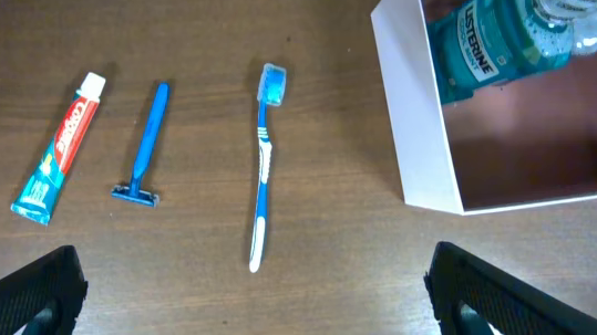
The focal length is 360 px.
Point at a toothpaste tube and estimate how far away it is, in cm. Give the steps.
Pixel: (62, 161)
Endpoints: (27, 218), (105, 81)
Size in pixels = sqrt((105 - 27)^2 + (218 - 81)^2) = 158 px
Real size: about 14.1 cm
Distance = focal length * real size / size in pixels = 360 * 14.1 / 158 = 32.1 cm
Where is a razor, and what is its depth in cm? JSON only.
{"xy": [146, 147], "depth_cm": 32.6}
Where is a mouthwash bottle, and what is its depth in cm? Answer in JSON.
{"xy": [490, 31], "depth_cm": 23.5}
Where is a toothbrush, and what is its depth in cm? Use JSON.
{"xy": [264, 163], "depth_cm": 33.1}
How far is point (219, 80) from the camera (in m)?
0.35
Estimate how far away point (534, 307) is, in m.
0.06
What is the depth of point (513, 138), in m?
0.34
